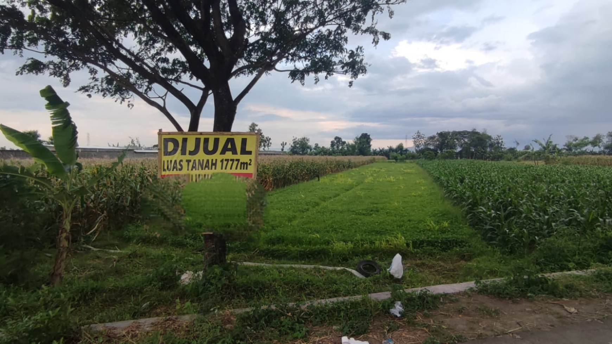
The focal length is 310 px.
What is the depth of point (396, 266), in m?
4.07
